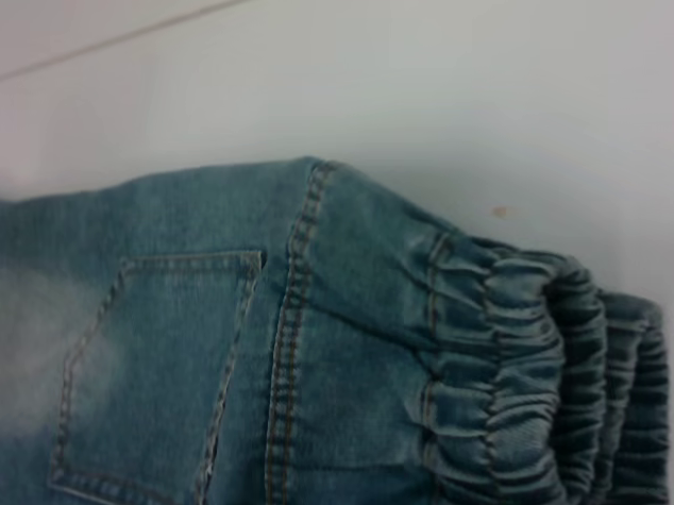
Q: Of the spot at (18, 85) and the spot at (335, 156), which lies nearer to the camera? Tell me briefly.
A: Looks like the spot at (335, 156).
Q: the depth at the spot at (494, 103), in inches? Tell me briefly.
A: Looks like 10.7 in.
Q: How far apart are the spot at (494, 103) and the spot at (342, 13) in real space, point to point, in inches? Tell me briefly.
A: Approximately 4.1 in.
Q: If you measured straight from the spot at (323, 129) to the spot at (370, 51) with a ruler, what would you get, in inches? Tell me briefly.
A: I get 1.7 in.
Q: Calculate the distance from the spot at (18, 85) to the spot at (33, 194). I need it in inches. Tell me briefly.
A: They're about 4.0 in apart.
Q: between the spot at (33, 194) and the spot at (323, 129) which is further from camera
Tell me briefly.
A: Probably the spot at (33, 194).
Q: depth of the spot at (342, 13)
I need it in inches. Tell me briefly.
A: Around 13.0 in.
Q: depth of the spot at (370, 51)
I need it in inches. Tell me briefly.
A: Estimated at 12.4 in.
